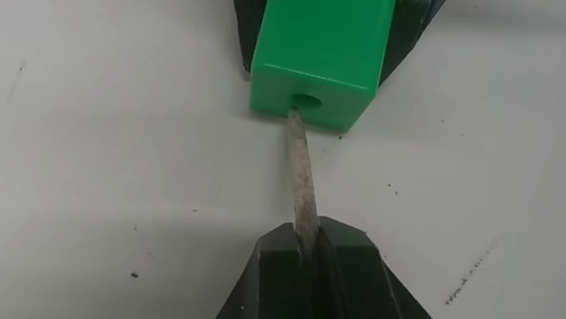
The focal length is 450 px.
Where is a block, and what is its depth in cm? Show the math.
Pixel: (328, 14)
Opposite edges: (260, 30), (382, 59)
Size in pixels = √((382 - 260)² + (59 - 30)²) = 125 px
Actual size ≈ 2.9 cm
Distance = focal length × actual size / size in pixels = 450 × 2.9 / 125 = 10.4 cm
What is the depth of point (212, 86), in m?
0.127
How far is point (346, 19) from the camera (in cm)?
10.3
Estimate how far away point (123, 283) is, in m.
0.114
